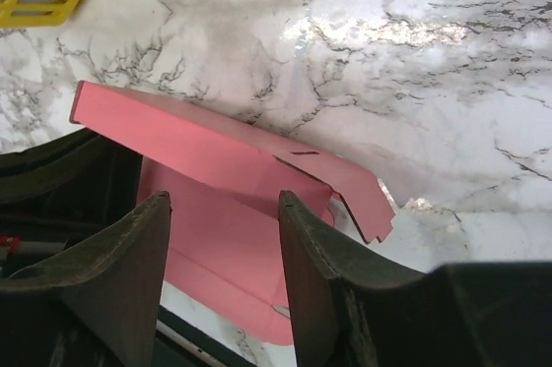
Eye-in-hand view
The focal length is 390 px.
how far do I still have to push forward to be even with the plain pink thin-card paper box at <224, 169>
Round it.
2cm
